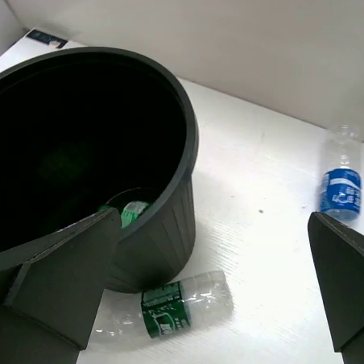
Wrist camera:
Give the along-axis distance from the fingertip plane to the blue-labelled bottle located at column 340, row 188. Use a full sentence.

In the gripper's forward direction, the gap from the tips to the blue-labelled bottle located at column 340, row 188 measures 22.7 cm.

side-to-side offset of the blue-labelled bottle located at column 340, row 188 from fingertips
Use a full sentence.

The sideways correction needed to align the end effector with the blue-labelled bottle located at column 340, row 188 is 18.4 cm right.

